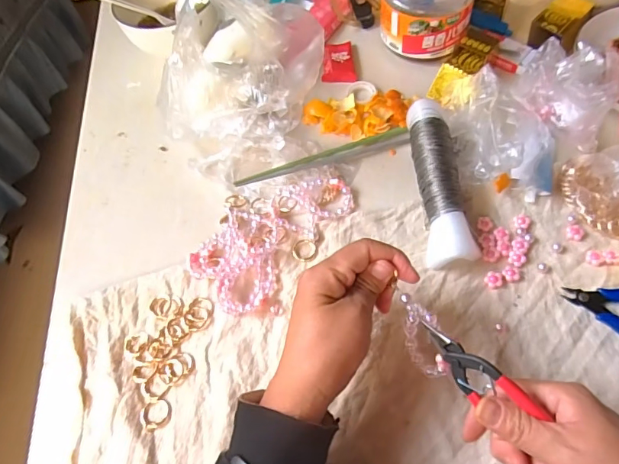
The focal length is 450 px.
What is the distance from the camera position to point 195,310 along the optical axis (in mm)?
425

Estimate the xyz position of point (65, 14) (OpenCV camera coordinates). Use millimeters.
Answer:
(-698, -626, 1361)

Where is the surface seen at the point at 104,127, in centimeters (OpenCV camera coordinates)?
(-24.5, -12.7, 56.5)

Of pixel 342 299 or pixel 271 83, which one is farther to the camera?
pixel 271 83

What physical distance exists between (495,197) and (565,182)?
0.238 ft

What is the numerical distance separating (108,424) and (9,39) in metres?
1.15

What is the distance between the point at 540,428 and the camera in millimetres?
269

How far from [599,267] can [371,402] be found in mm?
240

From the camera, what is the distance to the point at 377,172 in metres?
0.48

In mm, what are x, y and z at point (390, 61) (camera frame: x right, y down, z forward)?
(106, -223, 579)

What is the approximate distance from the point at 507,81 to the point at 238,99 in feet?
1.10

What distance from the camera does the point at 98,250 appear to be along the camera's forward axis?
473 mm

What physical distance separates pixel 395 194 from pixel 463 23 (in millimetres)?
234

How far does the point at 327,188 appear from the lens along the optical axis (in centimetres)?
47.0

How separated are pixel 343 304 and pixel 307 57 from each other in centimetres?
25.5

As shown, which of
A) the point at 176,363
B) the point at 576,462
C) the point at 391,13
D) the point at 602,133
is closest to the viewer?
the point at 576,462

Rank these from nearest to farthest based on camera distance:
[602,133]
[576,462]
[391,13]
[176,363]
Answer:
[576,462]
[176,363]
[602,133]
[391,13]

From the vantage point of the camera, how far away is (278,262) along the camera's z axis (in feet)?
1.44

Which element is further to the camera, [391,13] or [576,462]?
[391,13]

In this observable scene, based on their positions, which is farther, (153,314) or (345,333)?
(153,314)

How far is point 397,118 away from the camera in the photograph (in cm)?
50.6

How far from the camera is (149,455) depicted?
0.36 m

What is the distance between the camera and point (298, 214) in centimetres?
46.5
